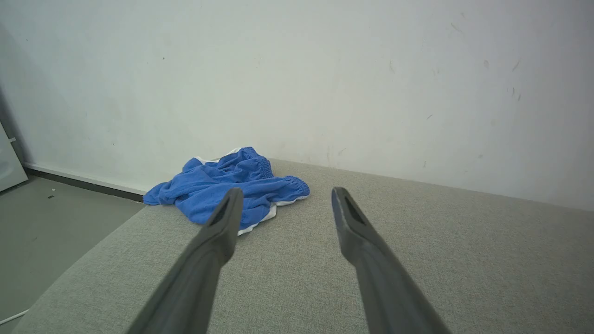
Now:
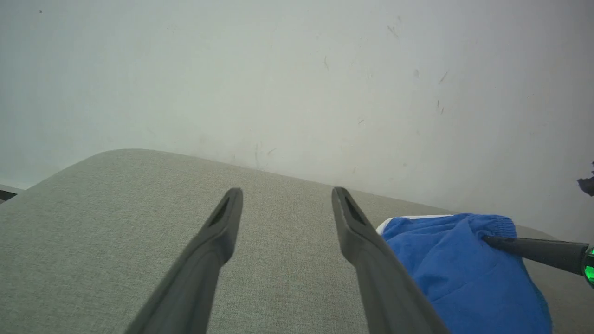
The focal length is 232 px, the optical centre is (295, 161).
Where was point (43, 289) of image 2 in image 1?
hidden
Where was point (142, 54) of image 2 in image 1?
[235, 80]
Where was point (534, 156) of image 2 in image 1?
out of view
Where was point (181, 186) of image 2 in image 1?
hidden
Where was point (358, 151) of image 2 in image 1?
[427, 146]
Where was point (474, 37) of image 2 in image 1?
[546, 21]
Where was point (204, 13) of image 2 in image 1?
[281, 40]
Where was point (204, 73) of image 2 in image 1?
[283, 89]
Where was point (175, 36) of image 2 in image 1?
[259, 62]
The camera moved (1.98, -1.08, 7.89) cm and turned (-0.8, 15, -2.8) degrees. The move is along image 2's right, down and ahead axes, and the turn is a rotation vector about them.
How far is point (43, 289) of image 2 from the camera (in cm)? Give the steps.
In image 1: hidden, so can't triangulate
Depth by eye ≈ 18.6 cm
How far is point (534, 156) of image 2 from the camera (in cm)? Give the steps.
In image 1: out of view, so can't triangulate
Depth by eye ≈ 58.1 cm
